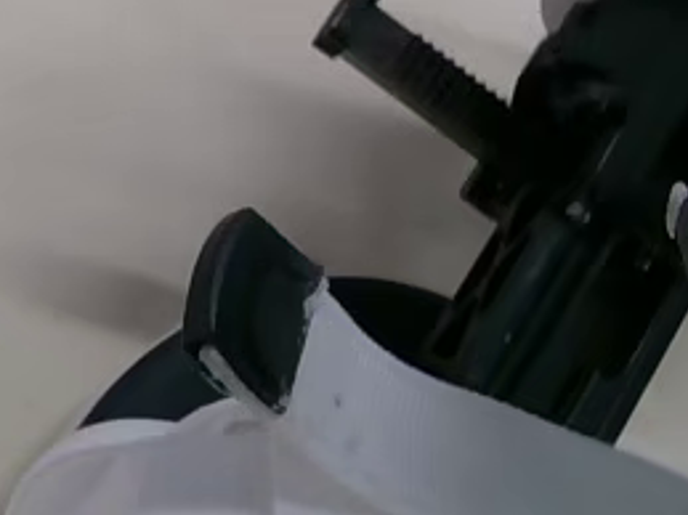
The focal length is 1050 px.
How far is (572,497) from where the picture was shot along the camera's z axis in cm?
14.8

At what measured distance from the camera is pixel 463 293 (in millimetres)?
186

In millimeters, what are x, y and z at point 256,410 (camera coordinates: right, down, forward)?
(-11, 18, 126)

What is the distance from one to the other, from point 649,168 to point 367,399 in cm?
6.0

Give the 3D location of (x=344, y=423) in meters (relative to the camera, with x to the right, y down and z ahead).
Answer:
(0.000, 0.020, 0.134)

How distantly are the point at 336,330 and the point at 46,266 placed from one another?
0.089 metres

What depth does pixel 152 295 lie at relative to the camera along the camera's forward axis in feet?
0.698

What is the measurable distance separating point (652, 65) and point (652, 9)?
0.036 ft

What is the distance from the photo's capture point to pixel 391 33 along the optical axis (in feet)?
0.603

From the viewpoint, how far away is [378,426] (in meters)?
0.139

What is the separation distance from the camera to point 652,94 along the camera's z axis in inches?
6.61

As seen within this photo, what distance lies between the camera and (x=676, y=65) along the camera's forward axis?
16.7 cm

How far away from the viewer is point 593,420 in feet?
0.563

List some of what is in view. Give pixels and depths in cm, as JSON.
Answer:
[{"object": "straps", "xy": [439, 484], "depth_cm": 14.0}]
